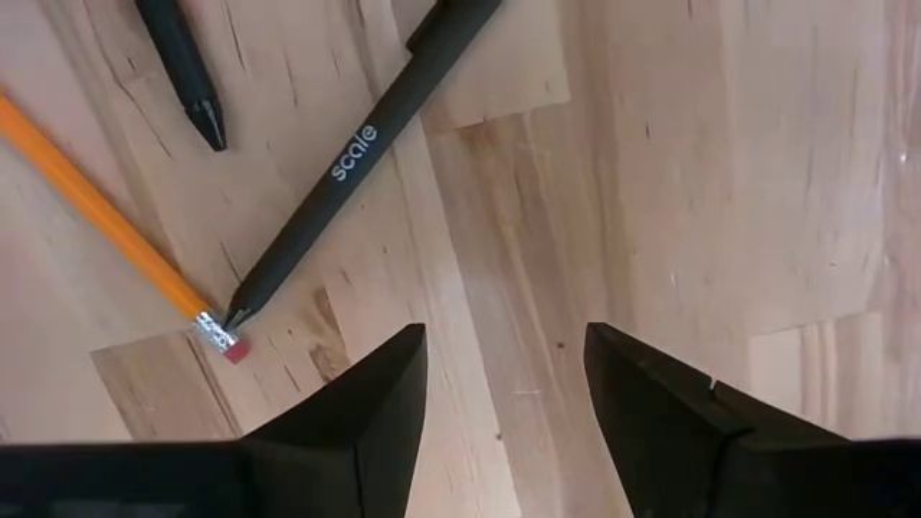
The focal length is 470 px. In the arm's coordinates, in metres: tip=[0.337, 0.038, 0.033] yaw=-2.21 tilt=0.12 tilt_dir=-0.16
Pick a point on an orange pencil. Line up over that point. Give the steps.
Orange pencil: at (20, 131)
Going straight down, the gripper lands at: (510, 286)
Offset right in the picture ≈ -0.142 m
Offset up in the picture ≈ 0.047 m
Picture right, in the arm's axes = (cos(yaw), sin(yaw)) = (cos(-2.21), sin(-2.21)) = (-0.597, -0.803)
Picture up, in the arm's axes = (-sin(yaw), cos(yaw)) = (0.803, -0.597)
Move = offset right × picture right + offset up × picture up = -0.142 × (-0.597, -0.803) + 0.047 × (0.803, -0.597) = (0.123, 0.086) m
Target = tip + move = (0.337, 0.038) + (0.123, 0.086) = (0.460, 0.124) m
Length of the move = √(0.123² + 0.086²) = 0.150 m
Lined up to begin with (within 0.02 m)? 0.150 ≥ 0.02, so no
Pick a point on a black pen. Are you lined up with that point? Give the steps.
Black pen: at (206, 123)
Going straight down, the gripper lands at: (510, 286)
Offset right in the picture ≈ -0.086 m
Offset up in the picture ≈ 0.050 m
Picture right, in the arm's axes = (cos(yaw), sin(yaw)) = (cos(-2.21), sin(-2.21)) = (-0.597, -0.803)
Picture up, in the arm's axes = (-sin(yaw), cos(yaw)) = (0.803, -0.597)
Move = offset right × picture right + offset up × picture up = -0.086 × (-0.597, -0.803) + 0.050 × (0.803, -0.597) = (0.091, 0.039) m
Target = tip + move = (0.337, 0.038) + (0.091, 0.039) = (0.428, 0.077) m
Length of the move = √(0.091² + 0.039²) = 0.099 m
Lined up (within 0.02 m)? 0.099 ≥ 0.02, so no
